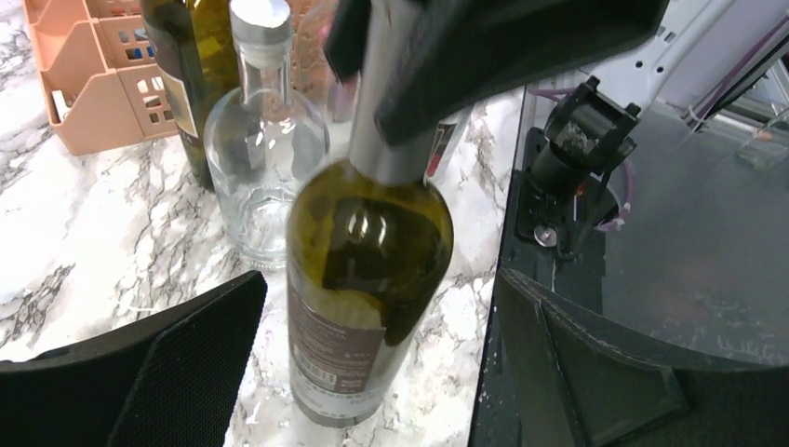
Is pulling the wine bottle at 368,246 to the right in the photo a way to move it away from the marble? Yes.
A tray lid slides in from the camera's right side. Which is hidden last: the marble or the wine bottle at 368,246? The marble.
